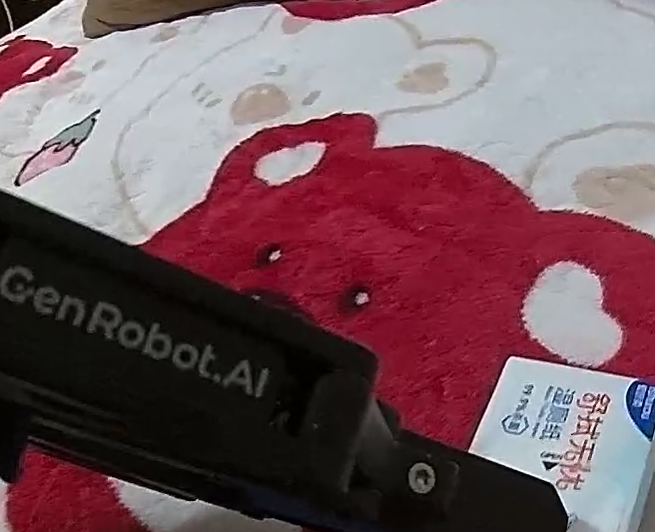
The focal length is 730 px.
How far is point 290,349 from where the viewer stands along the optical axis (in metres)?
0.088

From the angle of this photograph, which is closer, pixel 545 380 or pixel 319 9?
pixel 545 380

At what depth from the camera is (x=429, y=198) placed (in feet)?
0.878

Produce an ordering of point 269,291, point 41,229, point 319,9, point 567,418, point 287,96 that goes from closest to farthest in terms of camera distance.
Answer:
point 41,229 → point 567,418 → point 269,291 → point 287,96 → point 319,9

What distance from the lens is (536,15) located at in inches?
14.16

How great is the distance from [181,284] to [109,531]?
0.456 feet

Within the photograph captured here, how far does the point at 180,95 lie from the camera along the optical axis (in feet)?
1.466

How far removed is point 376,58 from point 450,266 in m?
0.188

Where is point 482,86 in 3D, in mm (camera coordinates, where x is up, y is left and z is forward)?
(82, -66, 323)

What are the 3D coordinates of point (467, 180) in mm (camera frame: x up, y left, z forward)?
(32, -50, 269)

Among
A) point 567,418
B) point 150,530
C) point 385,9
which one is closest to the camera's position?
point 567,418

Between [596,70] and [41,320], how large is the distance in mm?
283

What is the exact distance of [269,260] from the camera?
270mm

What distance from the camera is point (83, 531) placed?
196 millimetres

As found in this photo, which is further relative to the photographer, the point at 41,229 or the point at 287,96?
the point at 287,96

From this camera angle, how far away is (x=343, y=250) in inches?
10.21

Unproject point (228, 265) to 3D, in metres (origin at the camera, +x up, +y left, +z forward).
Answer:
(0.001, 0.037, 0.278)

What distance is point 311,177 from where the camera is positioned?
310 mm

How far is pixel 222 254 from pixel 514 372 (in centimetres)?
14.7

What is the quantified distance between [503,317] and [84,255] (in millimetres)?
156

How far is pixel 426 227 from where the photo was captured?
0.255 m

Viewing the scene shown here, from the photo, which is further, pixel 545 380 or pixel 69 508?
pixel 69 508
